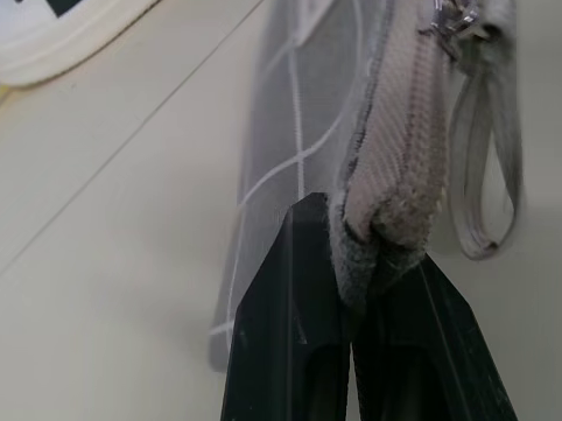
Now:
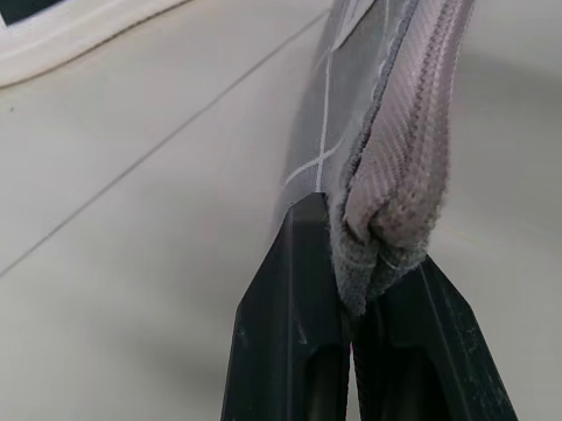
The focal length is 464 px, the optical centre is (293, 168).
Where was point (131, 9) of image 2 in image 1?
out of view
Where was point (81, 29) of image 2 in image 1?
[117, 9]
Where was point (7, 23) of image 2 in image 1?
[58, 15]
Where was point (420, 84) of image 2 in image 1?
moved
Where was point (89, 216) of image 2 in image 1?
[134, 145]
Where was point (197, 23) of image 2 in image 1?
out of view
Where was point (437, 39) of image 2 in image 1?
moved
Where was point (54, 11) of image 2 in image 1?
out of view
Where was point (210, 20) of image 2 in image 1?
out of view
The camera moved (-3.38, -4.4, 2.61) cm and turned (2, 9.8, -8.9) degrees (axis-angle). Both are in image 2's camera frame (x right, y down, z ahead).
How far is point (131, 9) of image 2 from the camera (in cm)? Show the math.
Match in image 1: out of view, so can't triangulate
Depth: about 33.3 cm
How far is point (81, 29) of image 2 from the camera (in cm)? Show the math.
Match in image 1: (117, 9)
Lens distortion: small
Without the rotation = (117, 9) rotated by (-2, -9.8, 8.9) degrees = (51, -18)
Parallax in y = -18 - 29 = -47 px
Pixels from centre = -18 - 168 = -186 px
Depth = (focal length * move down - pixels from centre * move ahead) / parallax = (464 * (-4.4) - (-186) * 2.61) / (-47) = (-2041.6 - (-485.46)) / (-47) = -1556.14 / (-47) = 33.1 cm
